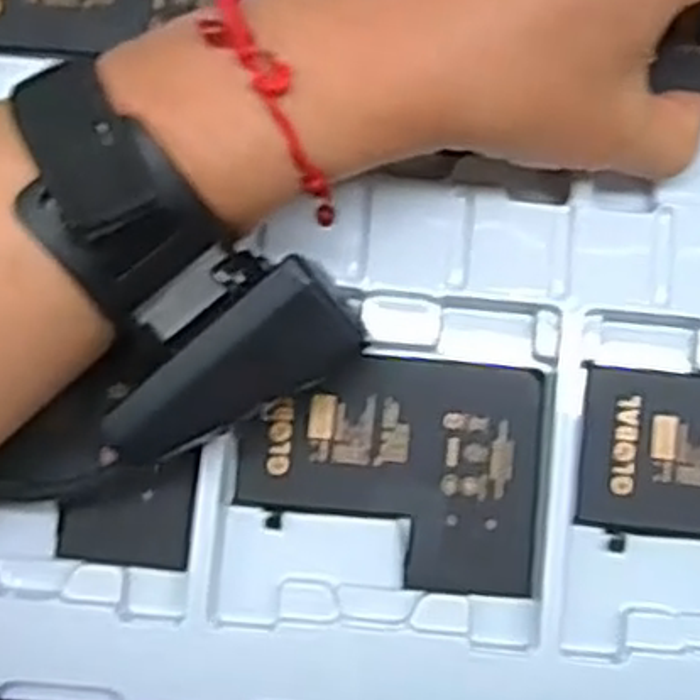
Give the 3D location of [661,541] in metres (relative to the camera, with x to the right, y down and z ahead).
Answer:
(0.093, 0.057, 0.320)

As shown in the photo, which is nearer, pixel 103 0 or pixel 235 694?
pixel 235 694

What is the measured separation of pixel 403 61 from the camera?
10.39 inches

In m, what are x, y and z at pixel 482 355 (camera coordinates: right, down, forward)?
(0.040, 0.002, 0.329)

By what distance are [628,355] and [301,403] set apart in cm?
9.8

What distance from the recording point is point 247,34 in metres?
0.26

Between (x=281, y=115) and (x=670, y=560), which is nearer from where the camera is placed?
(x=281, y=115)

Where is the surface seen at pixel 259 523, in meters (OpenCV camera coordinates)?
(-0.026, 0.051, 0.325)

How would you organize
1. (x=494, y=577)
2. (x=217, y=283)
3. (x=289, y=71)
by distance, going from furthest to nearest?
(x=494, y=577)
(x=217, y=283)
(x=289, y=71)

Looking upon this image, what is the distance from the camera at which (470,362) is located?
1.082 feet

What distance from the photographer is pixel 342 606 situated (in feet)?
1.04

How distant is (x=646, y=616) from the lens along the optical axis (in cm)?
31.7

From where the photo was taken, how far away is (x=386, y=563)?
322 millimetres

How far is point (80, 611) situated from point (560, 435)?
0.15 meters

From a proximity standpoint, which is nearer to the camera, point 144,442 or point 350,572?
point 144,442

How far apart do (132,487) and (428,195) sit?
122mm

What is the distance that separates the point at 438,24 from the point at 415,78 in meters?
0.01

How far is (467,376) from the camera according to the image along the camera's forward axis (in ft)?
1.07

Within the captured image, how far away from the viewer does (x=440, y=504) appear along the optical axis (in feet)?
1.05

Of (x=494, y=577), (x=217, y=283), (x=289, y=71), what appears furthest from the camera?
(x=494, y=577)

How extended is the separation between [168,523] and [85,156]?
0.12 m

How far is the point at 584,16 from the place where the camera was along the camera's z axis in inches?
10.39

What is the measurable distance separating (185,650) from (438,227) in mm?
141
